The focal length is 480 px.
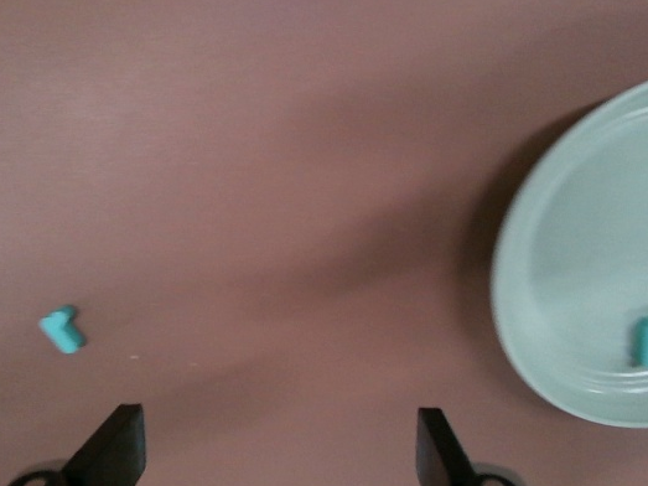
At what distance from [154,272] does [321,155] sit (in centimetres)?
11.4

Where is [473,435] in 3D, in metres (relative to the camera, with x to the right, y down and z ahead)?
(0.096, 0.123, 0.306)

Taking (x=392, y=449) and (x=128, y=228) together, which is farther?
(x=392, y=449)

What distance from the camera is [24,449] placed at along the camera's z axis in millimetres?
300

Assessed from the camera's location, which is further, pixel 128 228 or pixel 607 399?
pixel 607 399

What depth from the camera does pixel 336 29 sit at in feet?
0.762

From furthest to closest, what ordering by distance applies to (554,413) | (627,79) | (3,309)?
(554,413), (3,309), (627,79)

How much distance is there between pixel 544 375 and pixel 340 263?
139 millimetres

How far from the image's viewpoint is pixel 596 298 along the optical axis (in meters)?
0.275

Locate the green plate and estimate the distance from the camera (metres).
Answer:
[561,316], 0.278 metres

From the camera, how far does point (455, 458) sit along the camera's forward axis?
118 millimetres

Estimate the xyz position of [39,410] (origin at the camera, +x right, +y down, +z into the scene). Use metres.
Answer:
(-0.177, 0.104, 0.292)

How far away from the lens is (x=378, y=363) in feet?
0.948

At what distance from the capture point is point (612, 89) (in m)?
0.244

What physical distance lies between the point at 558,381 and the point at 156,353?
0.239 meters

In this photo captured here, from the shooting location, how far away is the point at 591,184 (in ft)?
0.837

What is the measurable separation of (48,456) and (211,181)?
212 millimetres

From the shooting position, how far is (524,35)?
0.771ft
